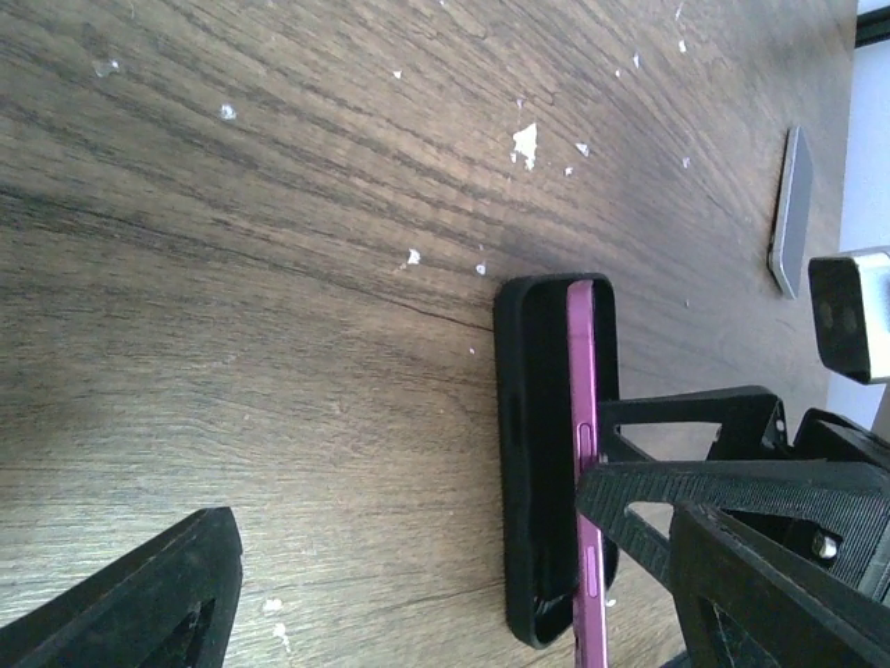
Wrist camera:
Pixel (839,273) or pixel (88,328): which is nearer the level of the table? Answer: pixel (88,328)
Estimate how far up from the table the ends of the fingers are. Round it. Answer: ~0.07 meters
